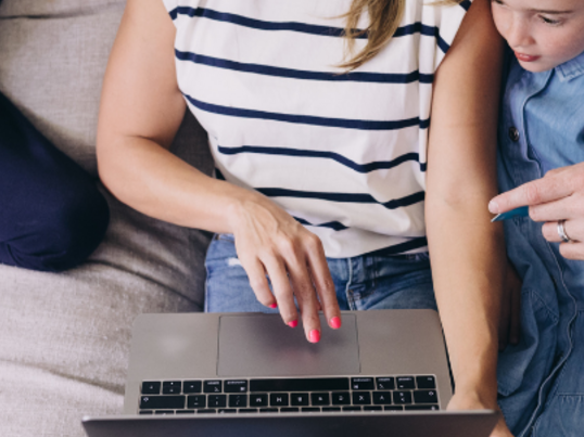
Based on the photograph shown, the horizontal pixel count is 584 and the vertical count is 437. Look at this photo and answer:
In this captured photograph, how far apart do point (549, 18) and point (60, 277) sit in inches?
35.5

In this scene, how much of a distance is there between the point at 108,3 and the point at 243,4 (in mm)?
390

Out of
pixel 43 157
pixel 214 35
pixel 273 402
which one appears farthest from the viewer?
pixel 43 157

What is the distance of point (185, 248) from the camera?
1.53 metres

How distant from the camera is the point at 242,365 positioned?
42.2 inches

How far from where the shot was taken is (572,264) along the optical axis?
1.28 meters

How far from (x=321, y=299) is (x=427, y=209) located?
0.24 metres

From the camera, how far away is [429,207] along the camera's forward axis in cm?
124

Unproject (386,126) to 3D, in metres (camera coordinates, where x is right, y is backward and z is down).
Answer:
(0.14, -1.22, -0.14)

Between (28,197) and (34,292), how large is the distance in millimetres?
159

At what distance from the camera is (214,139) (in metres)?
1.33

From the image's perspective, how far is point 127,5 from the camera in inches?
51.2

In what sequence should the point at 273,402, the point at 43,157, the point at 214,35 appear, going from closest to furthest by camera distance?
the point at 273,402 < the point at 214,35 < the point at 43,157

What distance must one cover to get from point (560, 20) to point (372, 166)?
35 centimetres

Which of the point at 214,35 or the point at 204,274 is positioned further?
the point at 204,274

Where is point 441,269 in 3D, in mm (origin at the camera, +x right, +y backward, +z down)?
(220, -1215, 74)

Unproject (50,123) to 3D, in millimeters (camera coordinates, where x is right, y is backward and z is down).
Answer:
(-438, -1498, -174)

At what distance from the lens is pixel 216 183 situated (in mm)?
1251

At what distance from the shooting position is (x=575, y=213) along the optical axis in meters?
1.03

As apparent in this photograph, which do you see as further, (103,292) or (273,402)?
(103,292)

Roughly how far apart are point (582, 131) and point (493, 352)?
36cm

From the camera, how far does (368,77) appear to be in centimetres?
121

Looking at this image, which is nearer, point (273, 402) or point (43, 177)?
point (273, 402)
